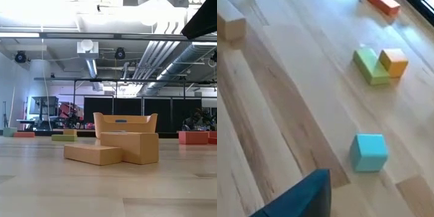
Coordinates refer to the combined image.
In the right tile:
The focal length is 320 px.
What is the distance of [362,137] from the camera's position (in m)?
0.333

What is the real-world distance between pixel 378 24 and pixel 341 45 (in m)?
0.108

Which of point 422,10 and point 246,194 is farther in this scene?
point 422,10

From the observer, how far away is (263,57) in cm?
43.7

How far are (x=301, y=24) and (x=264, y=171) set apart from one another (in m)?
0.268

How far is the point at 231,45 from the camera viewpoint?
44.0 cm

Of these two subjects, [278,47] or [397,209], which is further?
[278,47]

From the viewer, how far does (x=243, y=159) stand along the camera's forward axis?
322mm

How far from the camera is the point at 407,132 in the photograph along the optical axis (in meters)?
0.393

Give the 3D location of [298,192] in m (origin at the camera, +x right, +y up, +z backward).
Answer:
(-0.007, -0.022, -0.086)

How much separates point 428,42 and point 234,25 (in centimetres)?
31.9

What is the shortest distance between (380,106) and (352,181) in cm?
12.4

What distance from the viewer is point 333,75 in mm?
441

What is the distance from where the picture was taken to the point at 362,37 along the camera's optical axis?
0.522 metres

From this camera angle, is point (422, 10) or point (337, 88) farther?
point (422, 10)

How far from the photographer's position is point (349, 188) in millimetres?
322

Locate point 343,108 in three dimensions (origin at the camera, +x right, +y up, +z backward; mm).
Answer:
(24, 0, -400)
